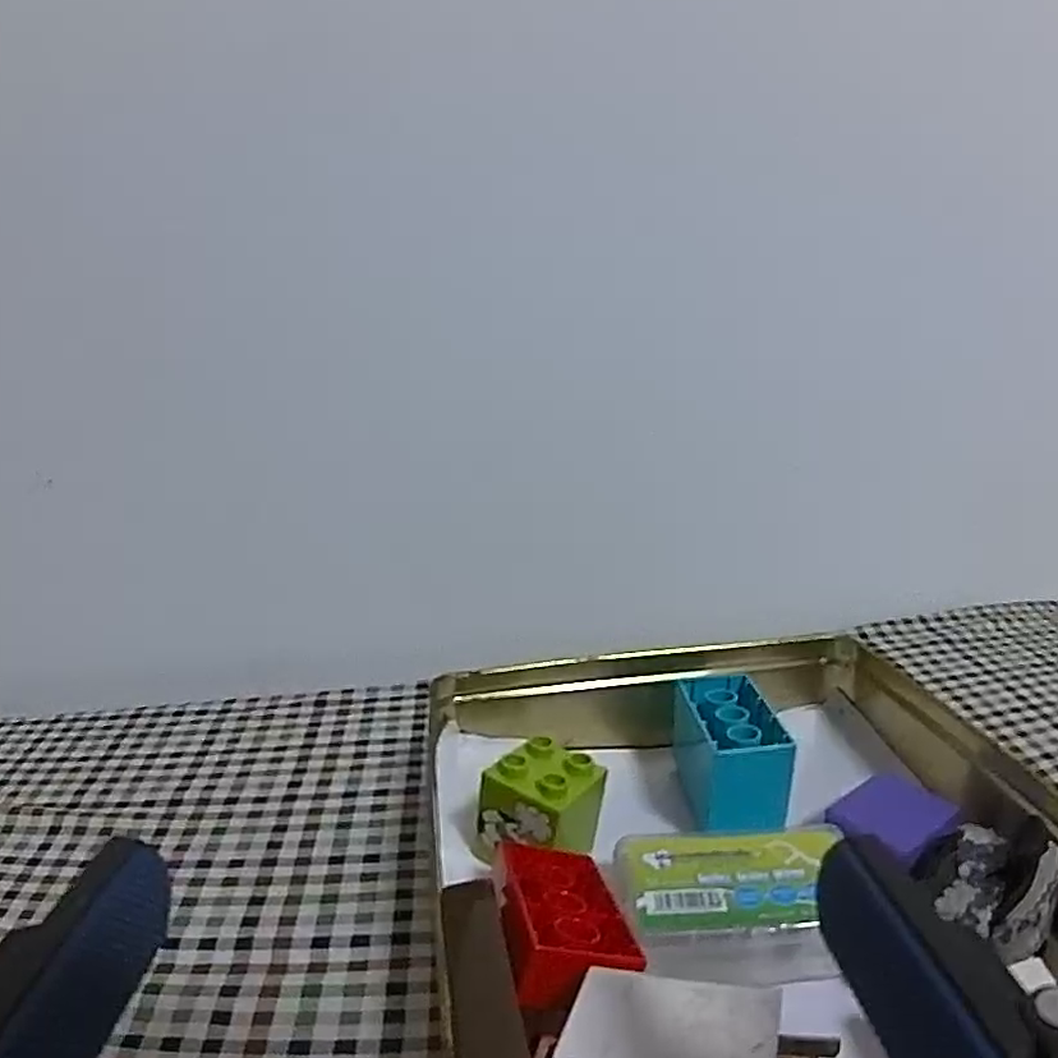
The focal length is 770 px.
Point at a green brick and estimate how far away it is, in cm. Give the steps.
Location: (539, 795)
Edges: (477, 797), (600, 807)
Span in pixels = √((600 - 477)² + (807 - 797)²) = 123 px
Physical span ≈ 4.7 cm
Depth = focal length · physical span / span in pixels = 770 · 4.7 / 123 = 29.4 cm
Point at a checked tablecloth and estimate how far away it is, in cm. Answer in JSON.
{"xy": [130, 795], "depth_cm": 32.7}
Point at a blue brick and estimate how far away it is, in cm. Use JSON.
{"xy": [737, 769], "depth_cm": 28.2}
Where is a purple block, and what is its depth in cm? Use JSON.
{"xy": [891, 814], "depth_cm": 27.0}
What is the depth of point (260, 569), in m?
0.40
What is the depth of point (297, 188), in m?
0.33
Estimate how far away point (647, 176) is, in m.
0.34
